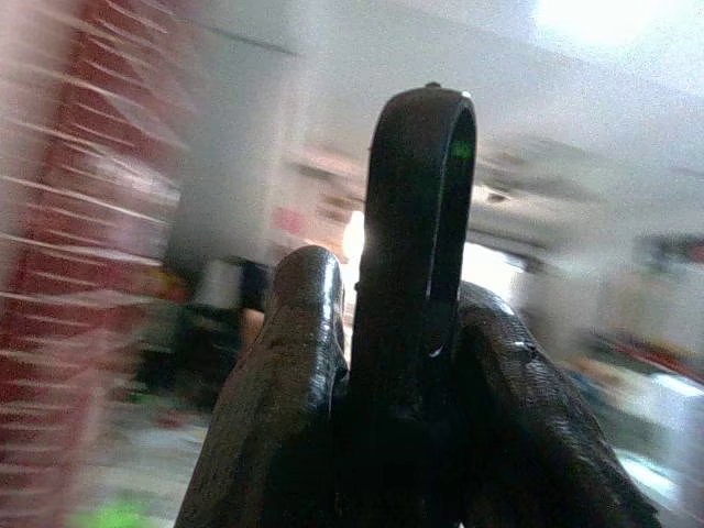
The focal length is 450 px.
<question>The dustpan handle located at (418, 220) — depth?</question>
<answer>62 millimeters.</answer>
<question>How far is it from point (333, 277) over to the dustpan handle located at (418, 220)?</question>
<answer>28 millimeters.</answer>
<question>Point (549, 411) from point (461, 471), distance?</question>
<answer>17 millimeters.</answer>
